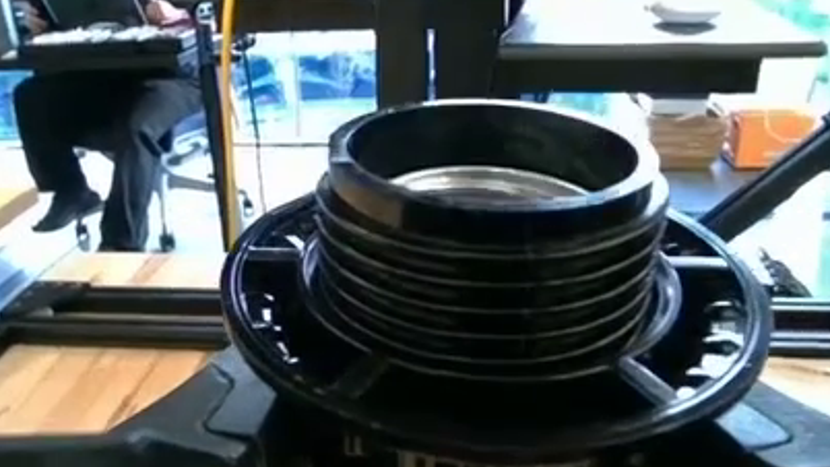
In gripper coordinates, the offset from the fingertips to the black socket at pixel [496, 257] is 0.1 inches to the right, 1.1 inches up and 1.5 inches back.
